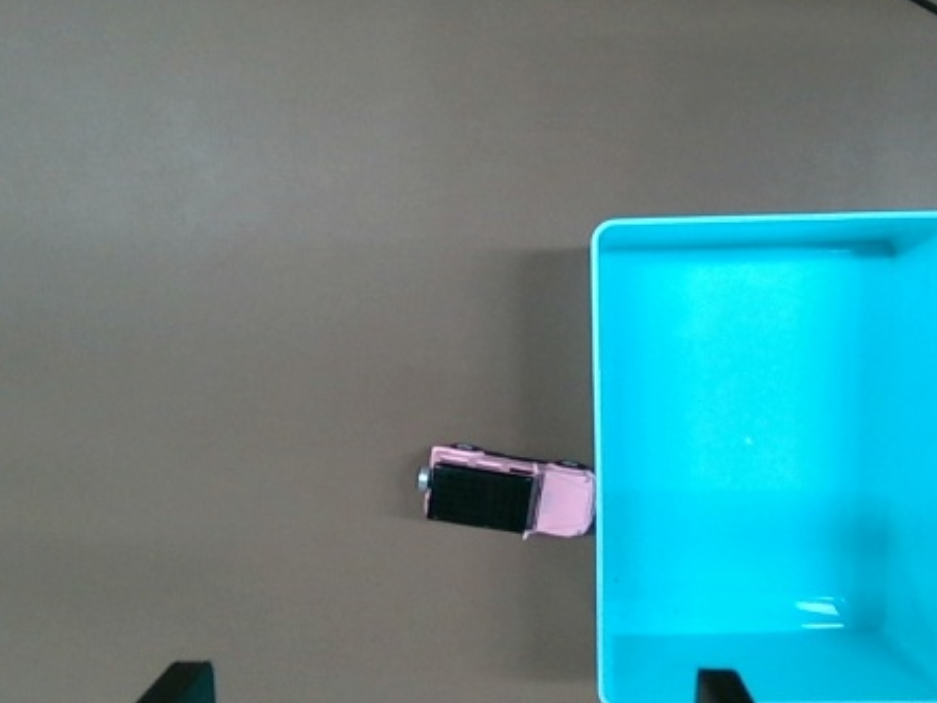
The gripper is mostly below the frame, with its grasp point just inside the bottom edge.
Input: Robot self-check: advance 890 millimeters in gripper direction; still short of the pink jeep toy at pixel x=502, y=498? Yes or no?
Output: No
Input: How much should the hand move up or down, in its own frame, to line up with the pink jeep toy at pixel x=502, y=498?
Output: 69 millimeters down
